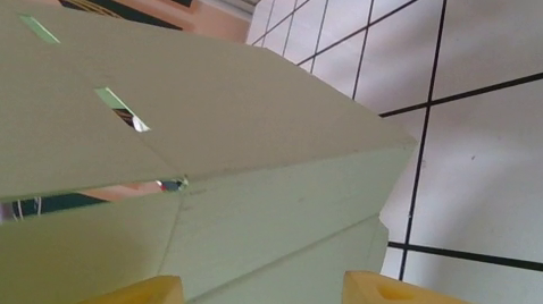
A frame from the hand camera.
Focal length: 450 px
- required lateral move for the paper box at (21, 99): Left
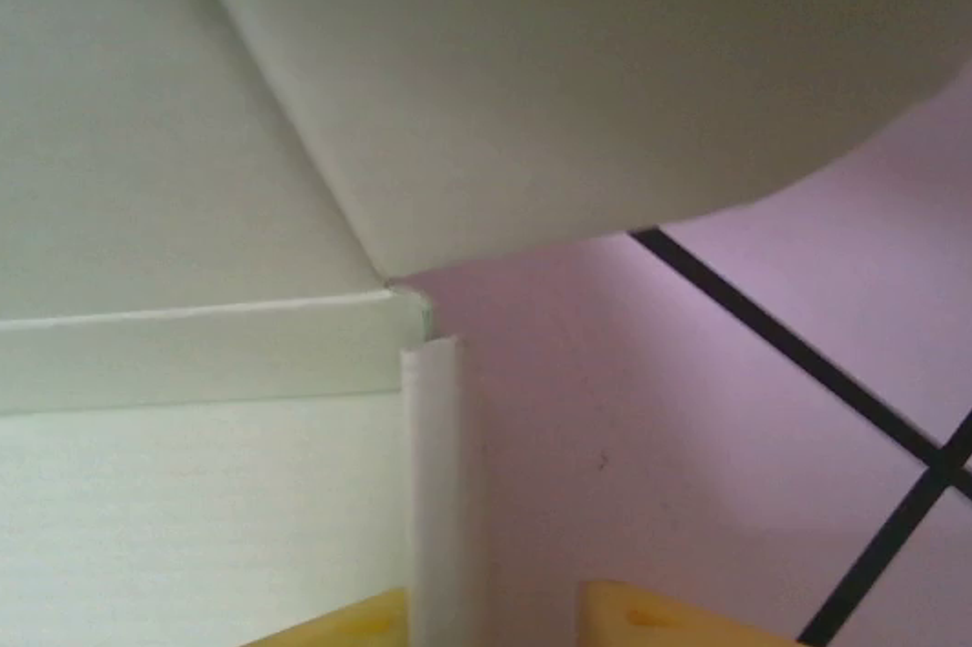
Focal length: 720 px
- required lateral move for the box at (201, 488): Left
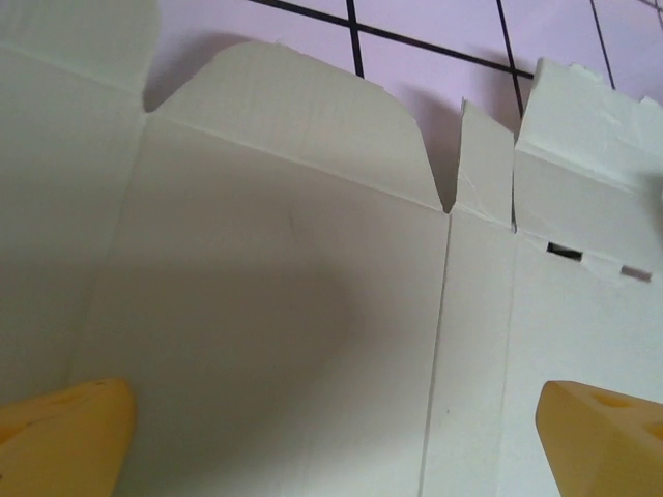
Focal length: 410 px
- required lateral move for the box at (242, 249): Left
